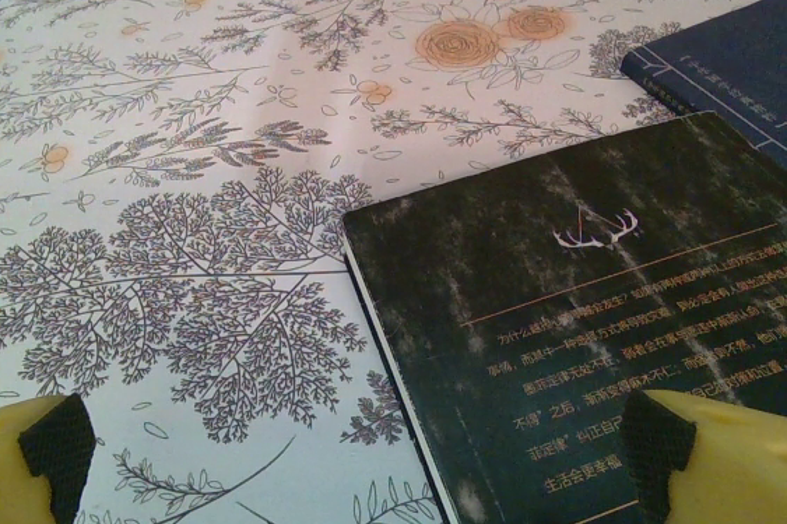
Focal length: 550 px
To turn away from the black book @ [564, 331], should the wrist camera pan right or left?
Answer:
left
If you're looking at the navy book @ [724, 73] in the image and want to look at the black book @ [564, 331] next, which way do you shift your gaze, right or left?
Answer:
left
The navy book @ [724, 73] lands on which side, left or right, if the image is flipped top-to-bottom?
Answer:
right
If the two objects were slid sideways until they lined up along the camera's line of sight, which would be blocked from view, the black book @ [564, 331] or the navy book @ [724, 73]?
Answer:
the navy book
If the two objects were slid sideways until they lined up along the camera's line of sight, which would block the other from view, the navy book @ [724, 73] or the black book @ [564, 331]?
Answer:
the black book
